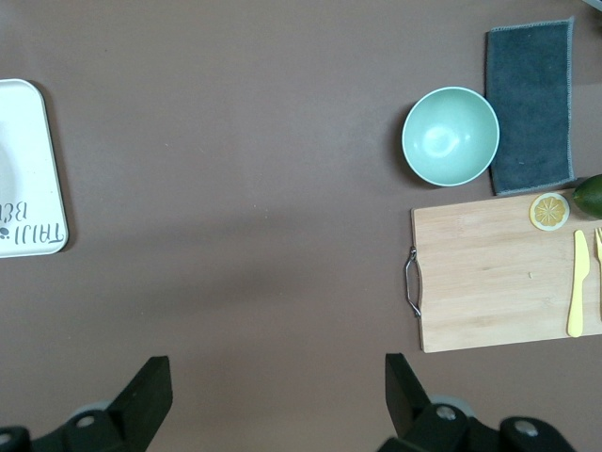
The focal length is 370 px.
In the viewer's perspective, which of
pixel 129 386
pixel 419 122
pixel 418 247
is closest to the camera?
pixel 129 386

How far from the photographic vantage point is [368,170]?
0.556 metres

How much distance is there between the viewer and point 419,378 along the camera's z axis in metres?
0.601

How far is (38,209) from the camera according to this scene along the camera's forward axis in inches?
22.39

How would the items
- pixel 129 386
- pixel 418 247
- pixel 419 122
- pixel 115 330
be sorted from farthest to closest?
pixel 115 330 → pixel 418 247 → pixel 419 122 → pixel 129 386

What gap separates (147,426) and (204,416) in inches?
22.43

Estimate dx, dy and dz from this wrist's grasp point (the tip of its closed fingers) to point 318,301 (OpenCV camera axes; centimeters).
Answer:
(3.5, 6.0, 42.3)

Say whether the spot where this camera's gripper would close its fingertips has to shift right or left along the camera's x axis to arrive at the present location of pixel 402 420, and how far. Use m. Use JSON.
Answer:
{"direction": "right", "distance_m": 0.044}

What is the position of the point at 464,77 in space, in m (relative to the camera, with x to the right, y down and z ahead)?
(0.238, -0.221, 0.534)

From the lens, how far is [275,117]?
1.790ft

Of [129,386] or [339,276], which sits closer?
[129,386]

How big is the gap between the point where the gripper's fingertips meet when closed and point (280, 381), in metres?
0.488

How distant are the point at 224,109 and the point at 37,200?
0.329 m

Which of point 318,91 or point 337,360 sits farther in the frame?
point 337,360

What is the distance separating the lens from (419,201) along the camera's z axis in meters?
0.562

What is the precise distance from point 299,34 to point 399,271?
389 mm

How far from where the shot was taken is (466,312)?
575 millimetres

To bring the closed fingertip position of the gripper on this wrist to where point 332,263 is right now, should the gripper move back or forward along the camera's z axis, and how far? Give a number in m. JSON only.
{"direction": "forward", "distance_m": 0.414}

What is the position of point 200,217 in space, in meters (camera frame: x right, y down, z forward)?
(-0.160, -0.016, 0.570)

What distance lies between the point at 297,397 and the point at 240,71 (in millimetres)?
531

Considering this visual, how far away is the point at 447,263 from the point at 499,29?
1.144 ft

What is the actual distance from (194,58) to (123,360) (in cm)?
49.8

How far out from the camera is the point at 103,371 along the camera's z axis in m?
0.611

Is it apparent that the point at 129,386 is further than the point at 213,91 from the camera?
No

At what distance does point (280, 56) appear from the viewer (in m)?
0.533

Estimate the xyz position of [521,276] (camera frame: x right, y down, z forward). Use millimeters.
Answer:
(342, 77, 565)

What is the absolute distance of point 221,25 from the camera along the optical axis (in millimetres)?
528
